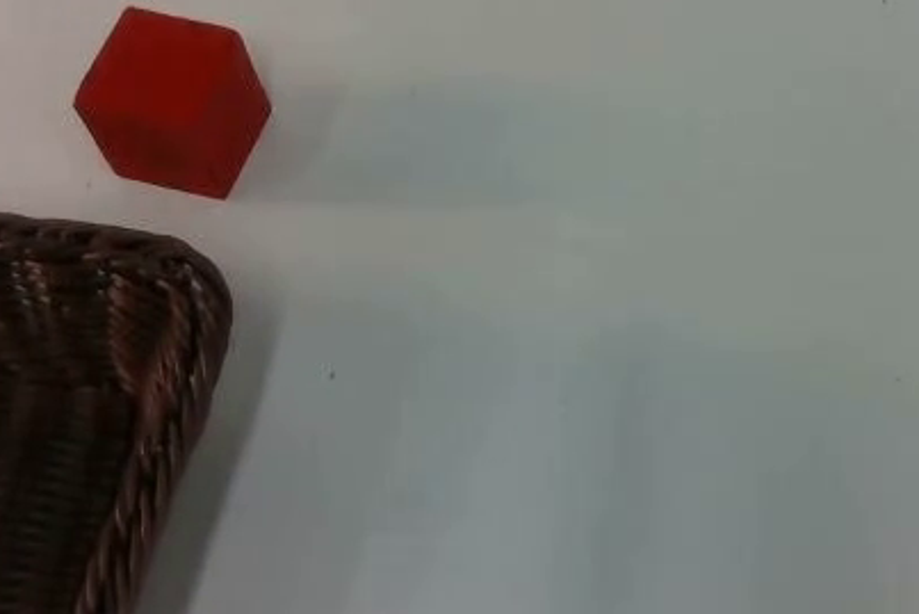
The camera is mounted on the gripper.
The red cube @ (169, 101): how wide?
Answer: about 7 cm
